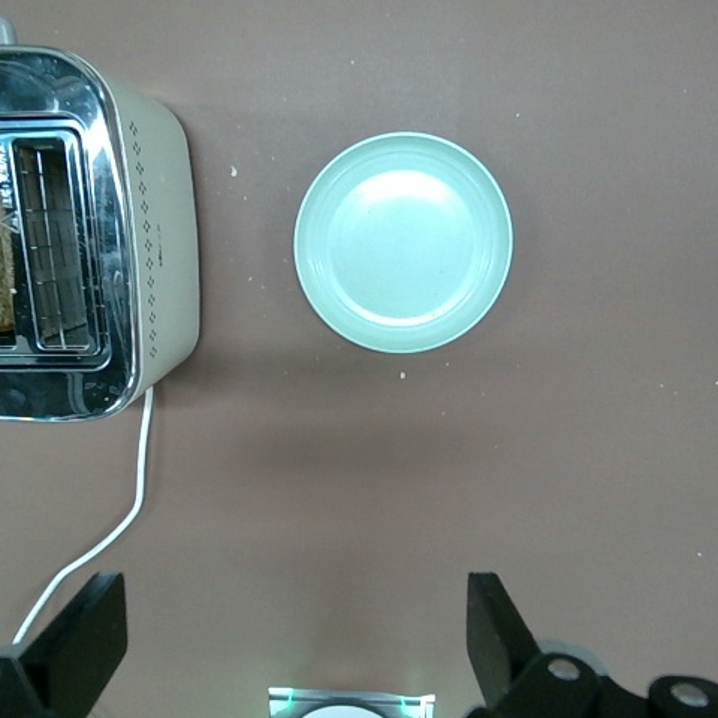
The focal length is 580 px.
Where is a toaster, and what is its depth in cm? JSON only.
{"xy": [144, 223], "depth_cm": 40.6}
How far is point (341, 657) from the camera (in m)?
0.666
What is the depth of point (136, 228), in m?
0.393
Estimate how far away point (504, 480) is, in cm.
60.4
